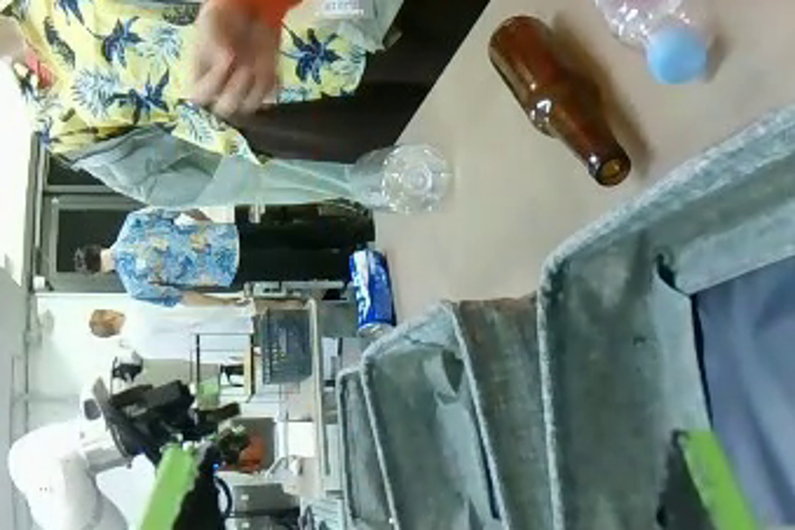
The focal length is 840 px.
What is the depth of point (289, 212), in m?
5.247
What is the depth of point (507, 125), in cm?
76.2
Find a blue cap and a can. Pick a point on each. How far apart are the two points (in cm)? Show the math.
Blue cap: at (676, 50), depth: about 43.9 cm
Can: at (369, 268), depth: about 122.5 cm
Gap across the image: about 27.5 cm
Depth gap = 122.5 - 43.9 = 78.6 cm
Straight-line distance = sqrt(gap across the image^2 + depth gap^2) = sqrt(27.5^2 + 78.6^2) = 83.3 cm
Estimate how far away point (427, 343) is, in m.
0.699
